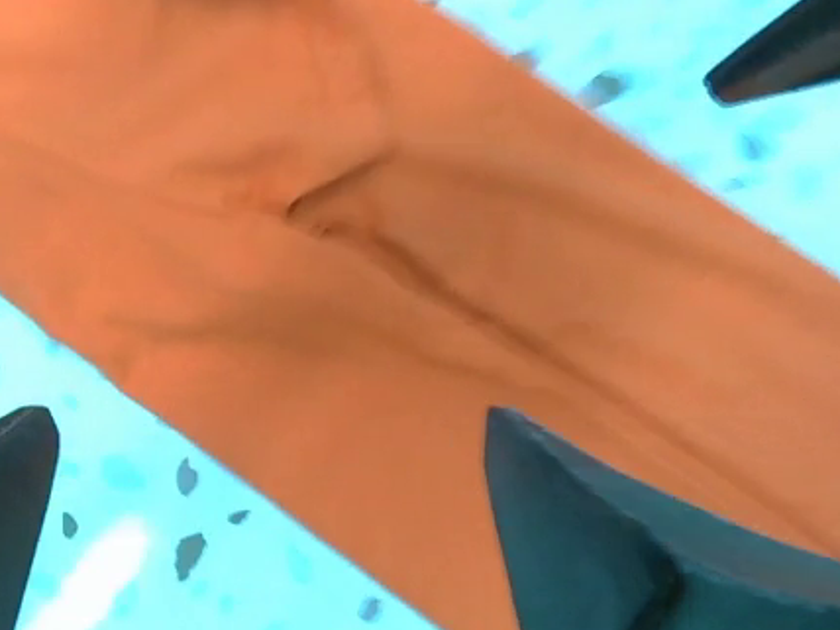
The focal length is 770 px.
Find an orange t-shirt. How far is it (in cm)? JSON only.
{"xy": [320, 226], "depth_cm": 30.6}
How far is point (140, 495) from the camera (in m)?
0.297
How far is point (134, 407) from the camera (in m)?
0.302
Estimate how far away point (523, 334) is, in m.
0.317
